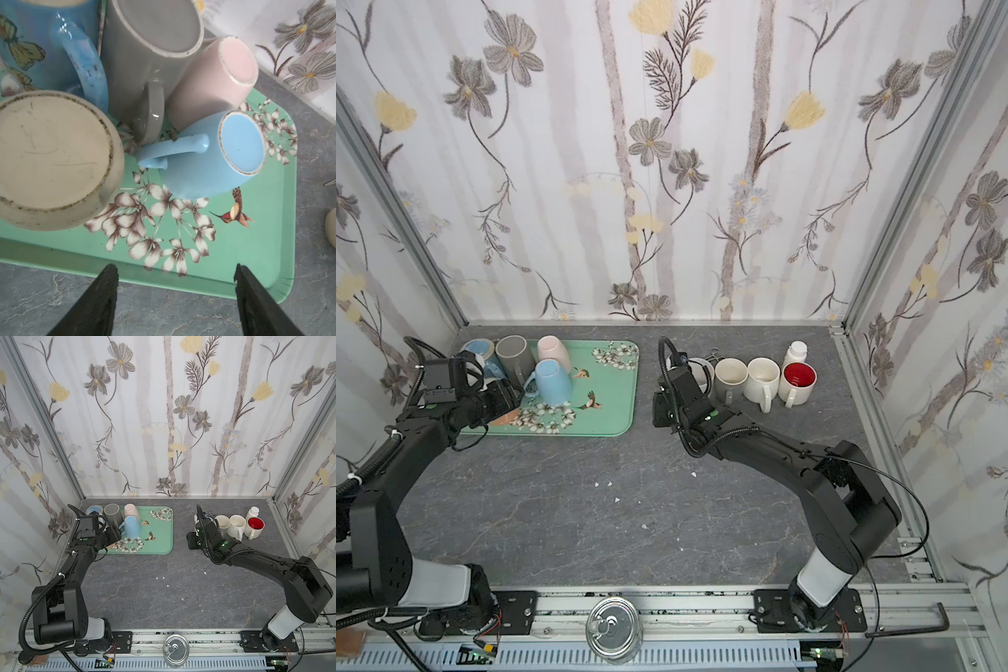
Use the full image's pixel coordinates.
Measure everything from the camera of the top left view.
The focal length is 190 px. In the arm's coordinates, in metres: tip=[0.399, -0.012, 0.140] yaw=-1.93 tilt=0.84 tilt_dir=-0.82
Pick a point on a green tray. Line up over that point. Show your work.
Green tray: at (264, 227)
Spot straight below the gripper: (124, 245)
Offset right in the picture ≈ 0.216 m
Offset up in the picture ≈ 0.014 m
Picture right, in the arm's axes = (cos(yaw), sin(yaw)) = (cos(-1.93), sin(-1.93)) = (-0.352, -0.936)
Picture up, in the arm's axes = (-sin(yaw), cos(yaw)) = (0.936, -0.352)
Move = offset right × picture right + offset up × picture up = 0.216 × (-0.352, -0.936) + 0.014 × (0.936, -0.352) = (-0.063, -0.207) m
Goal = tip + move = (0.399, -0.012) + (-0.063, -0.207) = (0.336, -0.219) m
Distance to move = √((-0.063)² + (-0.207)²) = 0.216 m
Lined up to begin with (within 0.02 m)? 0.216 ≥ 0.02, so no
